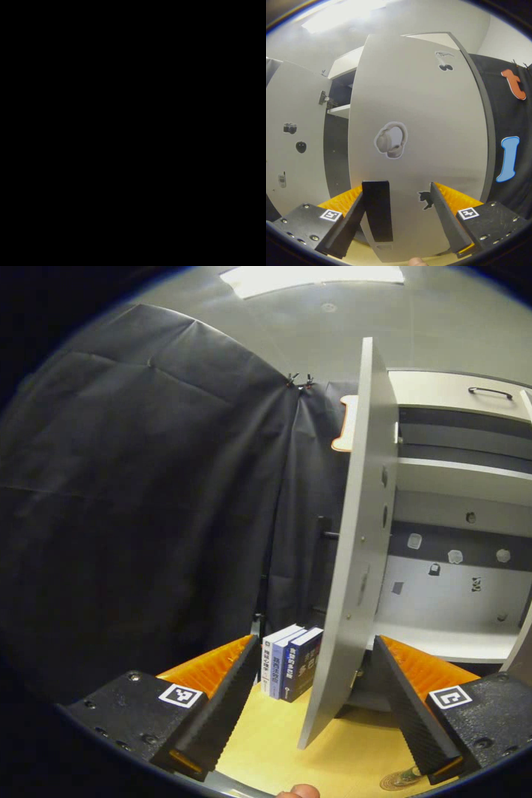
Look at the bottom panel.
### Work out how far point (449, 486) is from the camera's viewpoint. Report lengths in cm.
Its depth is about 44.1 cm.

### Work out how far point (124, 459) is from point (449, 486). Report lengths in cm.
Looks like 74.5 cm.

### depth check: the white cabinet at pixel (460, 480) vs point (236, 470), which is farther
Point (236, 470) is the farther one.

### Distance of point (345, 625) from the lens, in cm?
Its depth is about 21.4 cm.

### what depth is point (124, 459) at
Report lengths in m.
Somewhere near 0.402 m.

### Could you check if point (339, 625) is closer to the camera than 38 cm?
yes

